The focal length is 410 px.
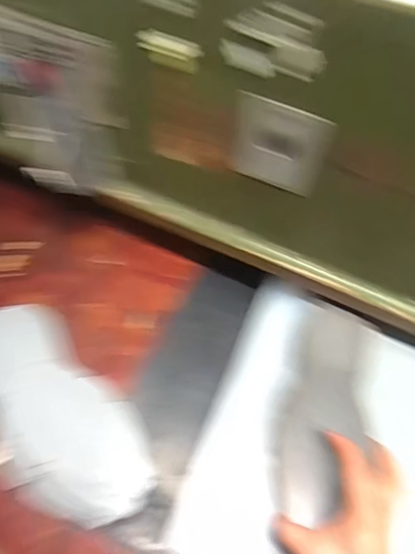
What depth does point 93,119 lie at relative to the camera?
0.462 metres

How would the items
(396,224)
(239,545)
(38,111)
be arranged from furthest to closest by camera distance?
1. (396,224)
2. (38,111)
3. (239,545)

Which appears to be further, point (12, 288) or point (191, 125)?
point (12, 288)

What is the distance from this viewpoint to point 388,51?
1.499ft

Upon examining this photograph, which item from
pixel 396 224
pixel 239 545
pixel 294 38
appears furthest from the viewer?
pixel 396 224

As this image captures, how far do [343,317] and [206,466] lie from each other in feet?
0.766

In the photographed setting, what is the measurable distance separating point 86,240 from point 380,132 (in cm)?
42.6

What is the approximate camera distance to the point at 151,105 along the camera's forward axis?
0.427m

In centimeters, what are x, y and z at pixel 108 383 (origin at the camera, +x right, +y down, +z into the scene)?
(-11.1, 11.9, 46.4)

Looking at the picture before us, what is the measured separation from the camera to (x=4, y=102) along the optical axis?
0.433 metres

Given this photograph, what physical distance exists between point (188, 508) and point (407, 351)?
31.6cm

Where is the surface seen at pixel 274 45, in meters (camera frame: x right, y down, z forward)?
(0.051, -0.177, 0.317)

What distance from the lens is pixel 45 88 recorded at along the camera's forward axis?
44.4 cm

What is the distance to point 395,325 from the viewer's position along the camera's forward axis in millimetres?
479

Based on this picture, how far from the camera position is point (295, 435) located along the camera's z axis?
17.03 inches

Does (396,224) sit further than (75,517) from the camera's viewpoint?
Yes

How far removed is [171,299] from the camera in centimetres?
56.4

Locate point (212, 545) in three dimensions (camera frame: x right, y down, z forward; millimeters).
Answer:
(5, 256, 395)

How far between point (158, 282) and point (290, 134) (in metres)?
0.285

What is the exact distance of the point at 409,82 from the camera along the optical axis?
0.456 m

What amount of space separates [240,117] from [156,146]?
4.68 inches

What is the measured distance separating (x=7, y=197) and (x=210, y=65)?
45.1 centimetres

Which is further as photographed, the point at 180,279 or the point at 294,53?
the point at 180,279
